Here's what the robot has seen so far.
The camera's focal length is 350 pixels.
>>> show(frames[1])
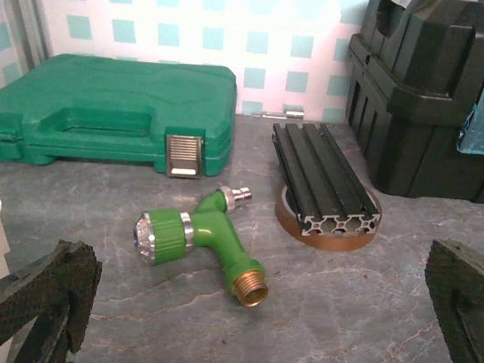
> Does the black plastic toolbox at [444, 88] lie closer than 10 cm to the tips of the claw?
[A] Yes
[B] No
[B]
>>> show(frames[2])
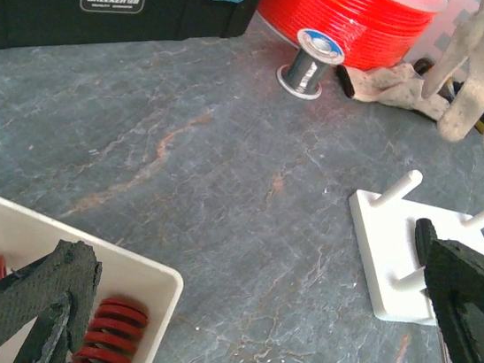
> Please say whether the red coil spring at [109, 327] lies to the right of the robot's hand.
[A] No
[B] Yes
[A]
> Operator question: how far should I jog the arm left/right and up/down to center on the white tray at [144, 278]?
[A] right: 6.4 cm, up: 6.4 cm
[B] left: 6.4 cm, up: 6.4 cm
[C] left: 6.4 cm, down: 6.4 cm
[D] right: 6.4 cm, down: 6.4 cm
[C]
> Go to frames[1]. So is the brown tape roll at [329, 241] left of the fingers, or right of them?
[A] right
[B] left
[A]
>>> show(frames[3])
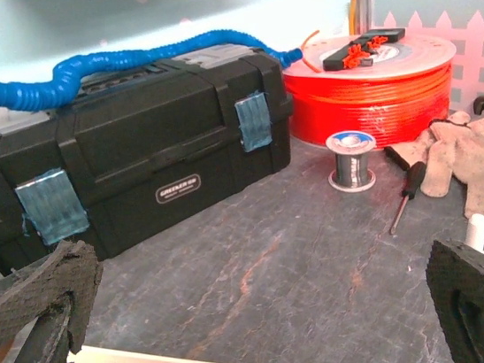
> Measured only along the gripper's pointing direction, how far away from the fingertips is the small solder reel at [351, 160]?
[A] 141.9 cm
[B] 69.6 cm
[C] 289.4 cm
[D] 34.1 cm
[D]
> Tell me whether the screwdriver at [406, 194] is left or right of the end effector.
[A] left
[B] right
[B]
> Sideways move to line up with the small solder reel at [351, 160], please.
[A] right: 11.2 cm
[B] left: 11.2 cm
[A]
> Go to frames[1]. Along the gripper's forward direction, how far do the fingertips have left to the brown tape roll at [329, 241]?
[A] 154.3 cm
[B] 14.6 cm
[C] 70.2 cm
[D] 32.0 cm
[B]
